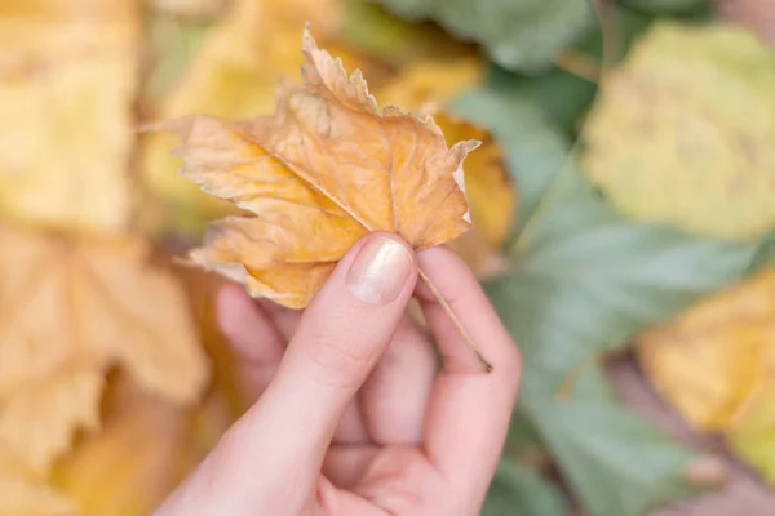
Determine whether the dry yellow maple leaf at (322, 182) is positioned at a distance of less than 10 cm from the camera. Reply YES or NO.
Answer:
NO
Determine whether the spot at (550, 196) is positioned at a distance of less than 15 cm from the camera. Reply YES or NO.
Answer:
NO
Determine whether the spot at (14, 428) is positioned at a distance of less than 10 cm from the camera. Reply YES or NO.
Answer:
NO
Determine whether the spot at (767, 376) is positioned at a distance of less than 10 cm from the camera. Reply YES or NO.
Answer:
NO
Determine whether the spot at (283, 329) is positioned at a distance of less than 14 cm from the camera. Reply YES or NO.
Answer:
NO
